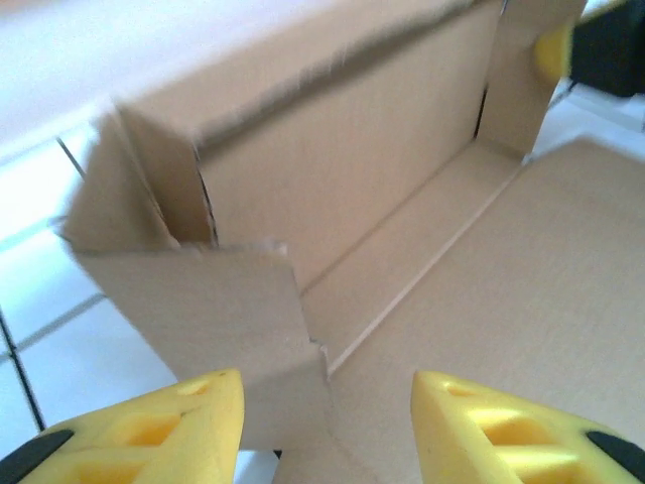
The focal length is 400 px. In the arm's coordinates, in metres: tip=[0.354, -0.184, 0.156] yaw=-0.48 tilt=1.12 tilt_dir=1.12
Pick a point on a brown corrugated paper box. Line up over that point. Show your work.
Brown corrugated paper box: at (314, 216)
Going straight down, the gripper lands at: (341, 478)
Error right in the image ≈ -0.009 m
Error up in the image ≈ 0.124 m
Image right, in the arm's axes = (cos(yaw), sin(yaw)) = (cos(-0.48), sin(-0.48)) = (0.887, -0.462)
Image up, in the arm's axes = (-sin(yaw), cos(yaw)) = (0.462, 0.887)
Move = error right * image right + error up * image up = -0.009 * (0.887, -0.462) + 0.124 * (0.462, 0.887) = (0.049, 0.114) m
Goal = tip + move = (0.354, -0.184) + (0.049, 0.114) = (0.403, -0.070) m
Length of the move = sqrt(0.049^2 + 0.114^2) = 0.124 m
Lined up already (within 0.02 m)? 0.124 >= 0.02, so no
